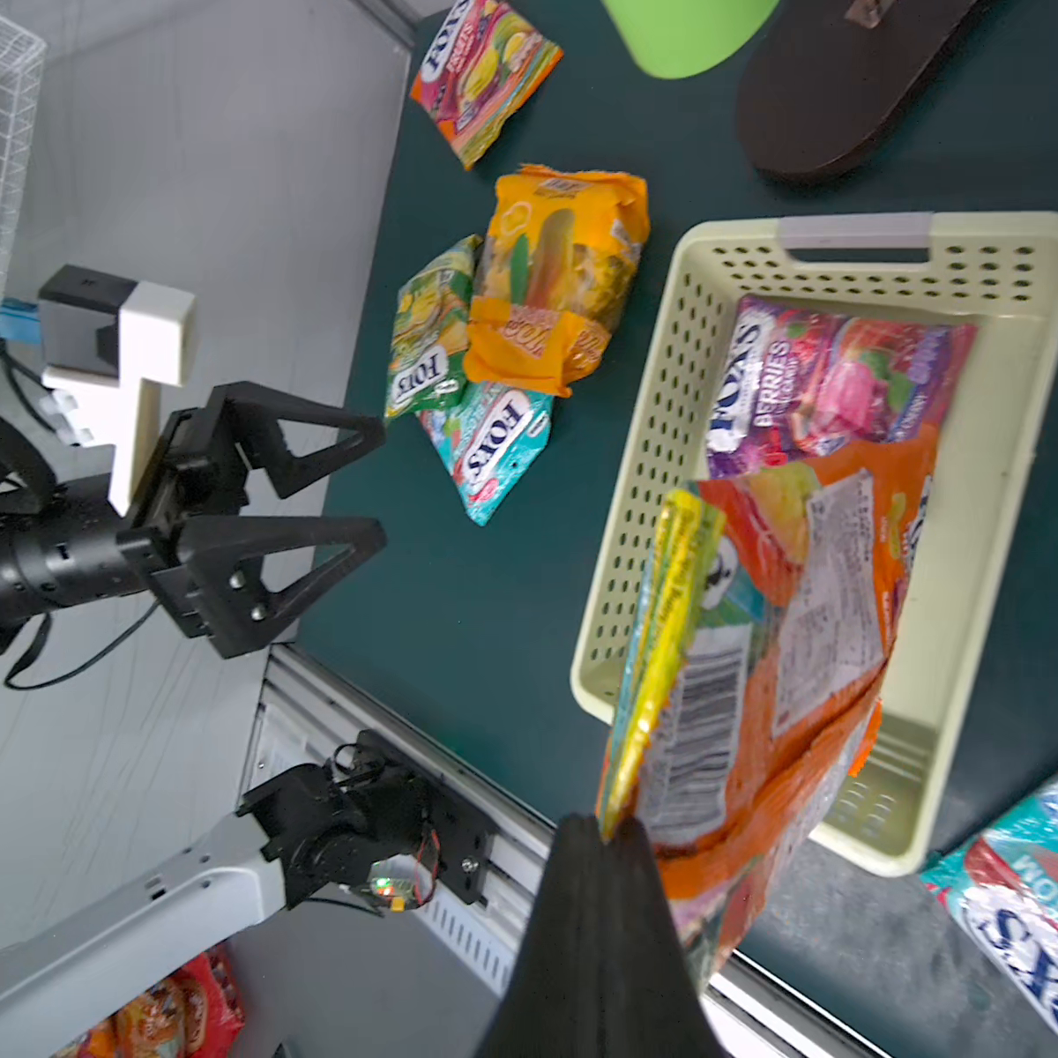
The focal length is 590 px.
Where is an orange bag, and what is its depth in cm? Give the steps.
Position in the image: (572, 226)
Opposite edges: (534, 390), (580, 173)
Size in pixels = √((580 - 534)² + (390 - 173)²) = 222 px
Actual size ≈ 16.8 cm
Distance = focal length · actual size / size in pixels = 590 · 16.8 / 222 = 44.6 cm
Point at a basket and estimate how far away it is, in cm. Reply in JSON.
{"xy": [989, 270], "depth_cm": 31.0}
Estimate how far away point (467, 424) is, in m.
0.559
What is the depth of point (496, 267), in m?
0.510
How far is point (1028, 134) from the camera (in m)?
0.353
